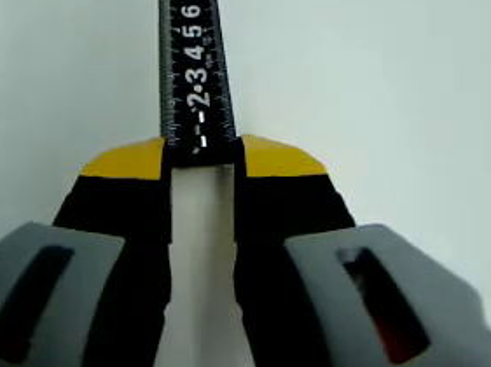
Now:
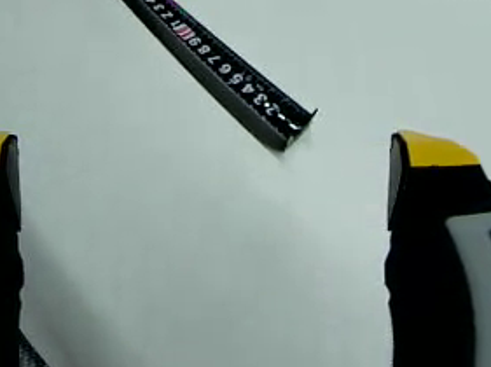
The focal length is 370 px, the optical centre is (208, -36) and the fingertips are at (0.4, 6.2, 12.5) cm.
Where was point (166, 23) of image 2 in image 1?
out of view
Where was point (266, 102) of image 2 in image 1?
[200, 84]
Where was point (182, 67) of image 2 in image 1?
out of view
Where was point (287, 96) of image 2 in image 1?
[226, 96]
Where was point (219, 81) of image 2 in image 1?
[167, 21]
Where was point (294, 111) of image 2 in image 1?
[218, 120]
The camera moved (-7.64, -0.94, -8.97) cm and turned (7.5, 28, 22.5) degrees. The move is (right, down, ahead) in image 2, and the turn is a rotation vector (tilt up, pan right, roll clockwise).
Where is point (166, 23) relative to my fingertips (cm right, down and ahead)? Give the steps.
Match in image 1: out of view, so can't triangulate
Estimated depth: about 25.1 cm
Right of the camera = (x - centre x) * depth / focal length = (166 - 208) * 25.1 / 370 = -2.8 cm
Down from the camera = (y - centre y) * depth / focal length = (23 - (-36)) * 25.1 / 370 = 4.0 cm
From the fingertips = (right, down, depth) - fingertips = (-2.8, 4.0, 25.1) - (0.4, 6.2, 12.5) = (-3.2, -2.2, 12.6) cm
If I closed now, would that point be between the fingertips? no
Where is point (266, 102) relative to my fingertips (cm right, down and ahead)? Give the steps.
Match in image 1: (200, 84)
Lens distortion: small
Corrected for the turn = (200, 84) rotated by (-7.5, -28, -22.5) degrees = (70, 188)
Disparity in x = 70 - 266 = -196 px
Pixels from centre = 70 - 208 = -138 px
Depth = (focal length * move right - pixels from centre * move ahead) / disparity = (370 * (-7.64) - (-138) * (-8.97)) / (-196) = (-2826.8 - 1237.86) / (-196) = -4064.66 / (-196) = 20.7 cm
Right of the camera: about 3.5 cm
Down from the camera: about 8.2 cm
From the fingertips = (right, down, depth) - fingertips = (3.5, 8.2, 20.7) - (0.4, 6.2, 12.5) = (3.1, 2.0, 8.2) cm
If I closed now, would that point be between the fingertips? no
